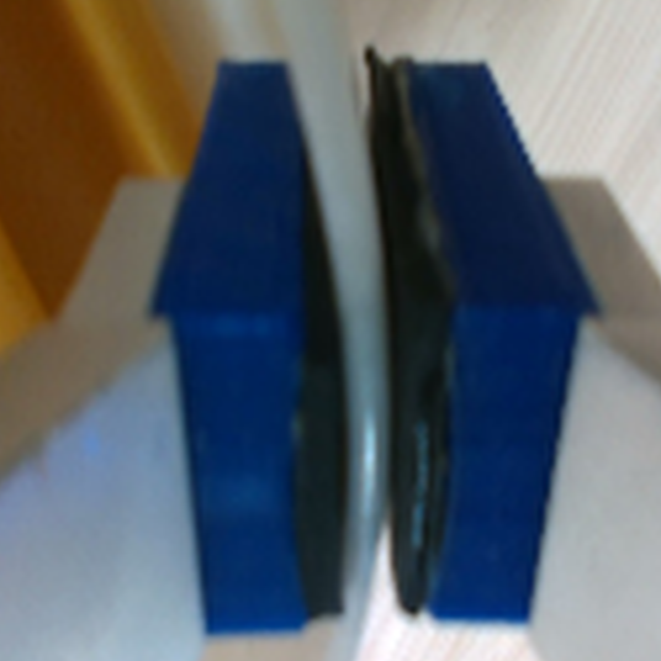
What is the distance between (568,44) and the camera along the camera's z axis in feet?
0.41

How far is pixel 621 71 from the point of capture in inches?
5.08

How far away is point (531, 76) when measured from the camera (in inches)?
5.03

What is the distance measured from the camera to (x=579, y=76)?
0.423 feet

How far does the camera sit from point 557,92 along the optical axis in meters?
0.13

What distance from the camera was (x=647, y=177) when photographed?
13.8 centimetres

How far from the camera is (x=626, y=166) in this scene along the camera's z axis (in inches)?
5.39

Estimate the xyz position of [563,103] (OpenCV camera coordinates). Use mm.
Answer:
(46, -34, 130)

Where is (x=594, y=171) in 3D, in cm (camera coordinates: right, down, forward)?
(5.5, -2.5, 13.7)

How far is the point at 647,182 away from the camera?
13.9 cm

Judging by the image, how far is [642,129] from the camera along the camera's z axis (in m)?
0.13
